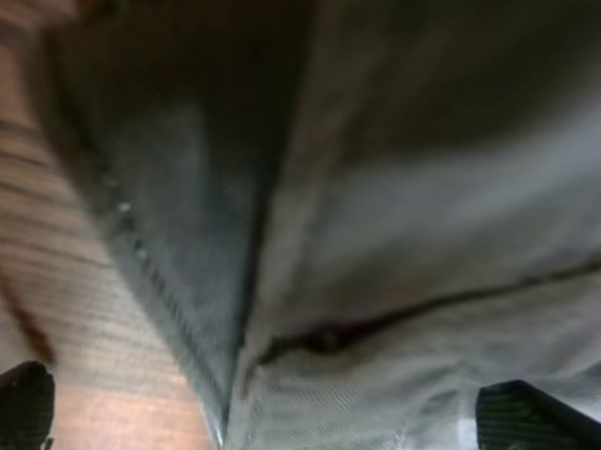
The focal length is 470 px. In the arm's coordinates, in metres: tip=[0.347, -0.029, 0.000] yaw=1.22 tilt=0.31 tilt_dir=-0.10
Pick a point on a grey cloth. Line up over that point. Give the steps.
Grey cloth: pixel (472, 246)
Where the gripper would land: (261, 346)
Error right in the image ≈ 0.040 m
Error up in the image ≈ 0.027 m
Image right, in the arm's axes = (cos(yaw), sin(yaw)) = (cos(1.22), sin(1.22)) = (0.344, 0.939)
Image up, in the arm's axes = (-sin(yaw), cos(yaw)) = (-0.939, 0.344)
Move = error right * image right + error up * image up = 0.040 * (0.344, 0.939) + 0.027 * (-0.939, 0.344) = (-0.012, 0.047) m
Target = tip + move = (0.347, -0.029) + (-0.012, 0.047) = (0.335, 0.018) m
Distance to move = sqrt((-0.012)^2 + 0.047^2) = 0.049 m
Lined up before the move (within 0.02 m)? 0.049 >= 0.02, so no
